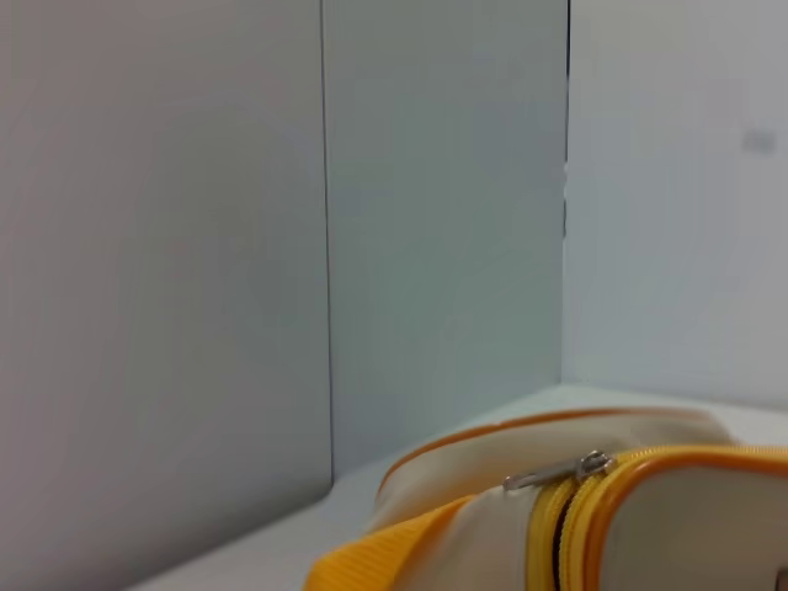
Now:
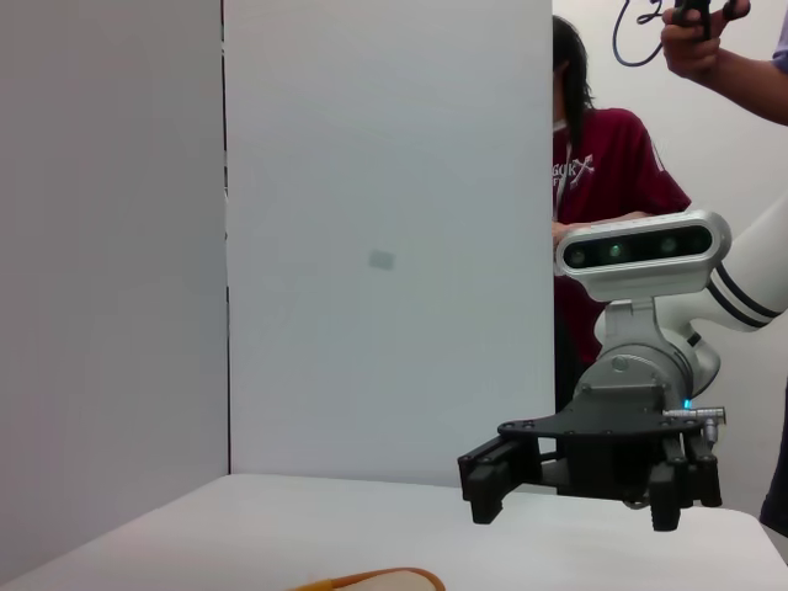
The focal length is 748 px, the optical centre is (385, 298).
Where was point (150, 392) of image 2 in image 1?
[489, 292]
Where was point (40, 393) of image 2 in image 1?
[392, 285]
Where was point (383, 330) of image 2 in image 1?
[755, 231]
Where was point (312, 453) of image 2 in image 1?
[657, 369]
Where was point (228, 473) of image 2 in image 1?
[561, 383]
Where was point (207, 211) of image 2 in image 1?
[546, 101]
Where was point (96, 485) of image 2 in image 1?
[440, 381]
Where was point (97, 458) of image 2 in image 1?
[441, 354]
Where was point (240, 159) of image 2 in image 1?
[584, 40]
